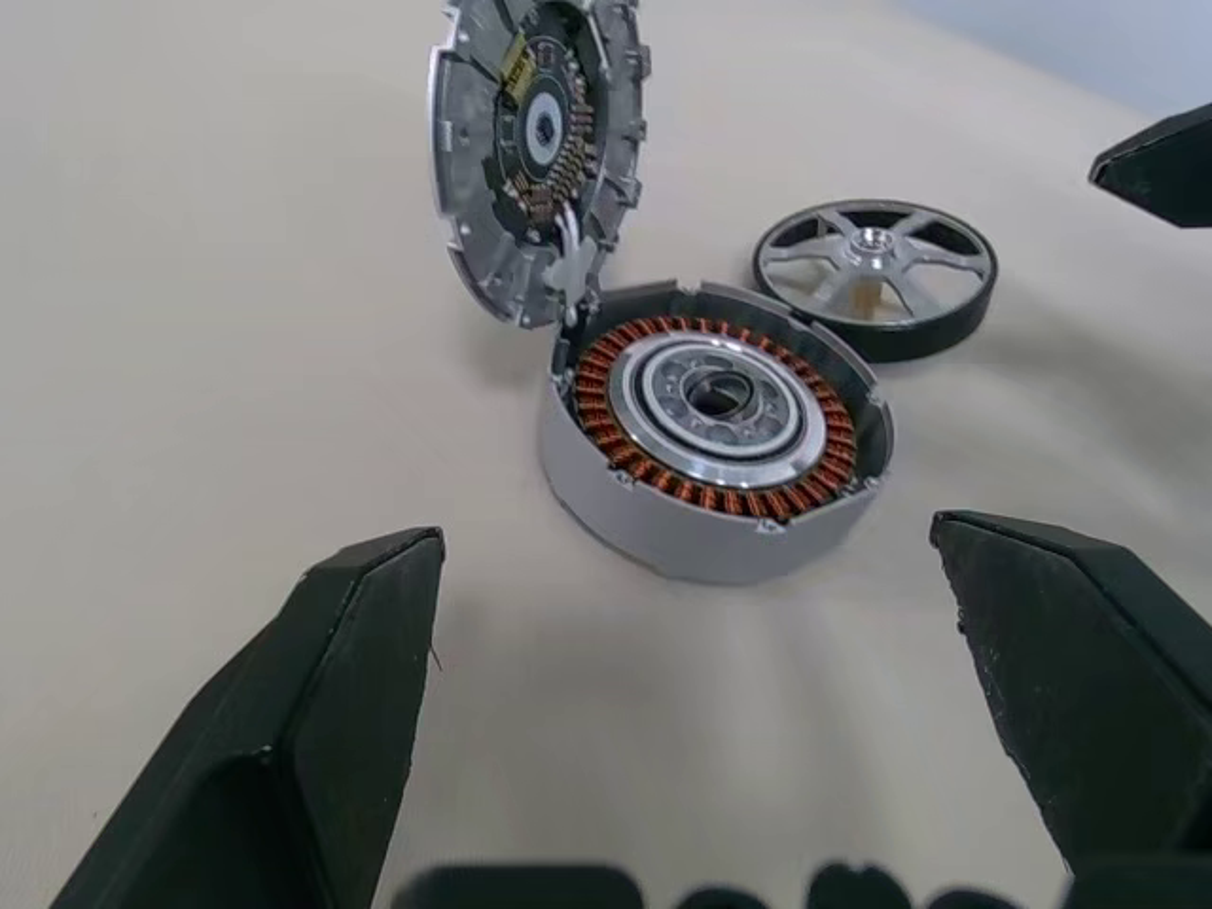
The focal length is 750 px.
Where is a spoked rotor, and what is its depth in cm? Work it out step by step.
Position in the image: (875, 275)
Opposite edges: (798, 214), (975, 329)
Size in pixels = sqrt((975 - 798)^2 + (329 - 214)^2) = 211 px
True size ≈ 8.0 cm
Depth = focal length * true size / size in pixels = 750 * 8.0 / 211 = 28.4 cm
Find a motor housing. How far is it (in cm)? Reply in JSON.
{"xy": [712, 427], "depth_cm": 18.8}
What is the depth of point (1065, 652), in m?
0.077
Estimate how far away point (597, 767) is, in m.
0.150
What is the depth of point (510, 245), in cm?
16.5
